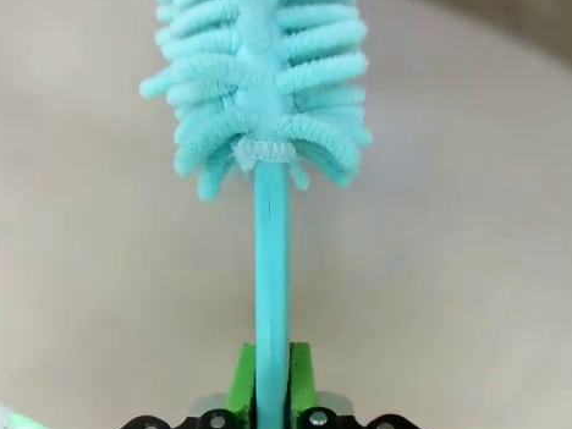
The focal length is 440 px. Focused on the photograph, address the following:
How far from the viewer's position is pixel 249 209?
0.288 metres

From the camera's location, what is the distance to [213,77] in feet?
0.341

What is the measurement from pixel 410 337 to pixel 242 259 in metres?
0.128

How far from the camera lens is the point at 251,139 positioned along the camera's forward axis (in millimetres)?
109

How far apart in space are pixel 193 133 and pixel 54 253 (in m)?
0.245

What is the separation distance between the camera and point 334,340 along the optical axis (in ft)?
0.957

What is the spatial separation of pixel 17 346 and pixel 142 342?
117 mm

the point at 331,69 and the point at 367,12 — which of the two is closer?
the point at 331,69

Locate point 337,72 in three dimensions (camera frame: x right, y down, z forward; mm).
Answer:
(14, -36, 108)

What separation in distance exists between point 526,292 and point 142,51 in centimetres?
32.2

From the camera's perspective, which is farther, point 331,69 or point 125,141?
point 125,141

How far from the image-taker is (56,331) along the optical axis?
0.301m

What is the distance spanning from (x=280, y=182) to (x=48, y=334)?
0.283 meters

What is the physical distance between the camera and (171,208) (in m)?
0.290

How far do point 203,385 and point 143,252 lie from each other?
10.6 centimetres

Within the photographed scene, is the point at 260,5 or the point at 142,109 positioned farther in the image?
the point at 142,109

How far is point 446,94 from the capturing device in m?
0.278

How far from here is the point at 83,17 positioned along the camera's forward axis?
0.282m

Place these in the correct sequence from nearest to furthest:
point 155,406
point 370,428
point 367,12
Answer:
point 370,428, point 367,12, point 155,406

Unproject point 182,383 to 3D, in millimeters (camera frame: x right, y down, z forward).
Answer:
(-74, 123, 299)

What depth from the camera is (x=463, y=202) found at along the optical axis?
28.2cm

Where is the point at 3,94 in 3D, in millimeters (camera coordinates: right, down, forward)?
(-221, -99, 289)

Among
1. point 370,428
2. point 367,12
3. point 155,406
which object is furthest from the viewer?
point 155,406
